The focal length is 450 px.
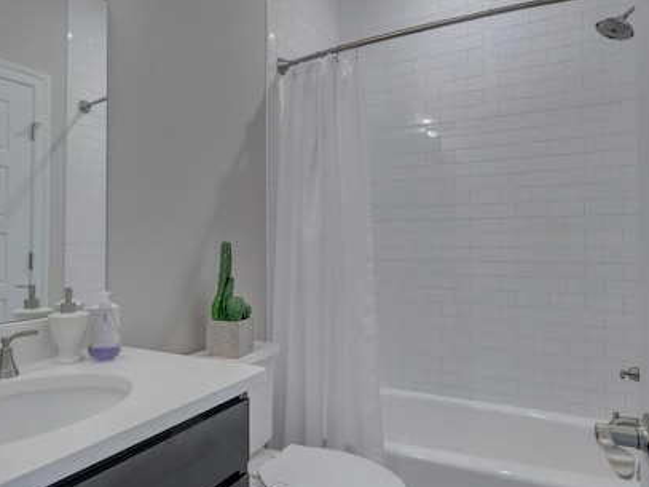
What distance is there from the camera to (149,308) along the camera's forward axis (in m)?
1.46

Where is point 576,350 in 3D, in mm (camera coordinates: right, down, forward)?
(1227, 520, 2219)

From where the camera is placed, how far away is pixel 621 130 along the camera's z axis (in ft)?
7.03

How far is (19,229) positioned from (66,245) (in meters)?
0.12

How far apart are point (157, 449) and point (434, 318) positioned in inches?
77.6

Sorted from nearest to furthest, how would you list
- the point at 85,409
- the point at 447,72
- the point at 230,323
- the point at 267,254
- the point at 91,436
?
the point at 91,436, the point at 85,409, the point at 230,323, the point at 267,254, the point at 447,72

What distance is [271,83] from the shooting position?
2071mm

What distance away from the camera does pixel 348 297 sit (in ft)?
5.82

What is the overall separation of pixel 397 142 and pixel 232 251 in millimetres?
1284

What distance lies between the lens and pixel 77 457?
605 mm

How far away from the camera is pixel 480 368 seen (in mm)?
2393

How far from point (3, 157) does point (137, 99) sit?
476 millimetres

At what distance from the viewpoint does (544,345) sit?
2279 mm

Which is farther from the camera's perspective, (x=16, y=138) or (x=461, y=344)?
(x=461, y=344)

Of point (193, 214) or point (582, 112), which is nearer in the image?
point (193, 214)

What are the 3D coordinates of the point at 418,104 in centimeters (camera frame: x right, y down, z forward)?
(53, -79, 255)

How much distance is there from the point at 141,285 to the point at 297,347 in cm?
71

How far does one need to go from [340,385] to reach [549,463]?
3.70ft

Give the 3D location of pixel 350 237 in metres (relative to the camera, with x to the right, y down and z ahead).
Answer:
(0.10, -0.03, 1.77)

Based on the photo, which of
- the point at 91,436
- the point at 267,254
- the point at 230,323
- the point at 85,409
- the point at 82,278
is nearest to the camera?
the point at 91,436

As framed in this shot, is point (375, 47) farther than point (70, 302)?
Yes

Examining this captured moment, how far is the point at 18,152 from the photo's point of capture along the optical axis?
1.07 metres

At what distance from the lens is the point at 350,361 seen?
5.77ft
